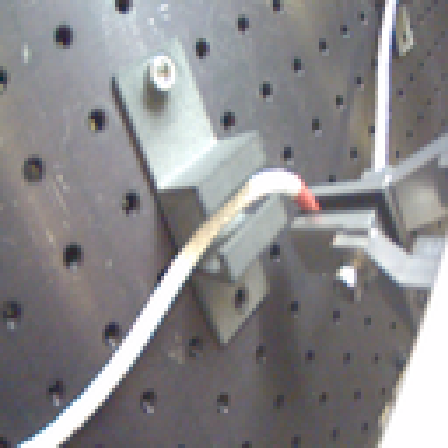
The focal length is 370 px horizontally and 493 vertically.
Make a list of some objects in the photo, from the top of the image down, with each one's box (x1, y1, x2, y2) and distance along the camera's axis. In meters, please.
gray metal bracket: [116, 42, 287, 343], 0.119 m
silver screw: [147, 56, 178, 94], 0.124 m
white cable: [18, 168, 312, 448], 0.119 m

